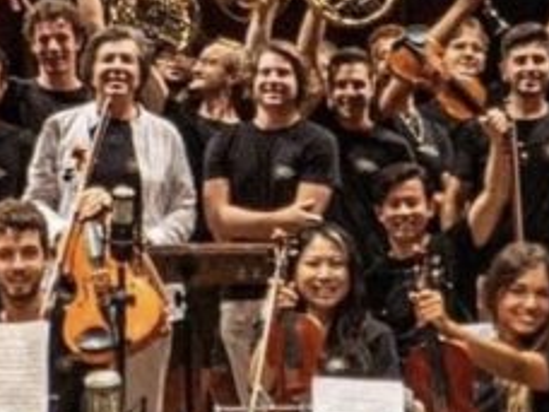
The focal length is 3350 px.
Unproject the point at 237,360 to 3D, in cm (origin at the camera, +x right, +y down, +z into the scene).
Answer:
(-12, 49, 1067)

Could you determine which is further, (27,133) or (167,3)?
(167,3)

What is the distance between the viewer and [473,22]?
509 inches

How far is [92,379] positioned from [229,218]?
1.86m

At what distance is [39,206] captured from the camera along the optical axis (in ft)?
35.3

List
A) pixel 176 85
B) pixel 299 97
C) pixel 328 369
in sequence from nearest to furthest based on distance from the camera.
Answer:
1. pixel 328 369
2. pixel 299 97
3. pixel 176 85

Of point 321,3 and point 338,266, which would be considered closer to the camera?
point 338,266

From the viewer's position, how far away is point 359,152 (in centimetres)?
1166

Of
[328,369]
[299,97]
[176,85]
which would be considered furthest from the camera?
[176,85]

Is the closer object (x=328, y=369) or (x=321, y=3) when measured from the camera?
(x=328, y=369)

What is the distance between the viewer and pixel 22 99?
1195 centimetres

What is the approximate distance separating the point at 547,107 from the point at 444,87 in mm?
608

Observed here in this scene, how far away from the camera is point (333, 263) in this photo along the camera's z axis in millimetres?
9808

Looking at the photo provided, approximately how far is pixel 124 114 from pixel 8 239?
1.52m

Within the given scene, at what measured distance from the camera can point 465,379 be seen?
9.94 meters

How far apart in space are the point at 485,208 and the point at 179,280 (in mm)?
1210

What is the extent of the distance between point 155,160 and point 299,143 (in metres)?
0.50

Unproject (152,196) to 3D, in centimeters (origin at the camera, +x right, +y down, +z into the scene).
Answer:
(-40, -3, 1110)

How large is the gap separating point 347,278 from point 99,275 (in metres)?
0.82

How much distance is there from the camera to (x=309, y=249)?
9.85 metres

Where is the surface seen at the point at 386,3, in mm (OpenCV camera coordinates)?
(466, -842, 13921)

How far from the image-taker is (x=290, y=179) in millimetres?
11195

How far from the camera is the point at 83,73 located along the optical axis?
11.5m
